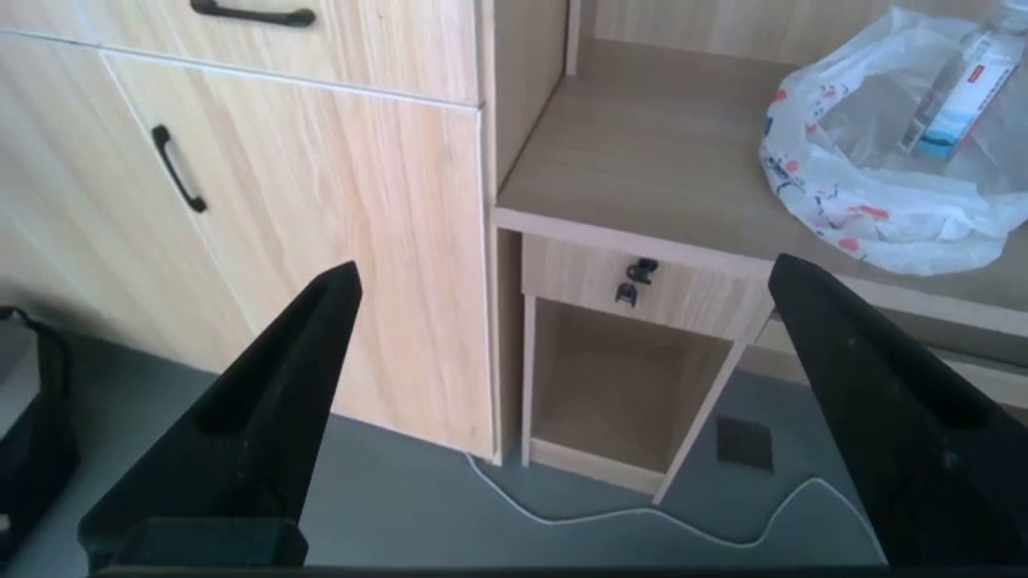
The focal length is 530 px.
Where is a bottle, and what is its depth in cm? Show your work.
Position in the image: (972, 77)
Endpoints: (948, 63), (993, 96)
Size in pixels = sqrt((993 - 948)^2 + (96 - 63)^2) = 56 px
Real size ≈ 5.3 cm
Depth = focal length * real size / size in pixels = 530 * 5.3 / 56 = 50.2 cm
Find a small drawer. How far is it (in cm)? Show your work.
Position in the image: (709, 302)
Endpoints: (523, 267), (770, 313)
Size in pixels = sqrt((770 - 523)^2 + (313 - 267)^2) = 251 px
Real size ≈ 28.6 cm
Depth = focal length * real size / size in pixels = 530 * 28.6 / 251 = 60.4 cm
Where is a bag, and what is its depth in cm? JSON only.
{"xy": [922, 223], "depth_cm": 50.0}
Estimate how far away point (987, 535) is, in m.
0.070
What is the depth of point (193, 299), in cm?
90.9
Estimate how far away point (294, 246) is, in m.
0.717
